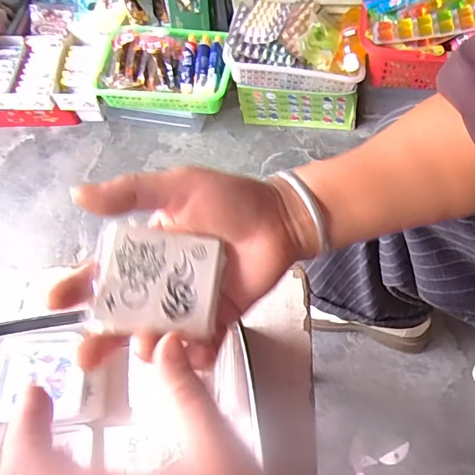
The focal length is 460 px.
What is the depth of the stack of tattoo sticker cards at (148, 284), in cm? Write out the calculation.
Opposite edges: (94, 276), (222, 276)
Actual span ≈ 7.0 cm
Apparent span = 222 - 94 = 128 px
Distance = focal length · actual span / apparent span = 460 · 7.0 / 128 = 25.2 cm
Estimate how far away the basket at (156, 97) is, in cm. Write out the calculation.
Opposite edges: (99, 66), (231, 75)
Actual span ≈ 27.2 cm
Apparent span = √((231 - 99)² + (75 - 66)²) = 132 px
Distance = focal length · actual span / apparent span = 460 · 27.2 / 132 = 94.8 cm
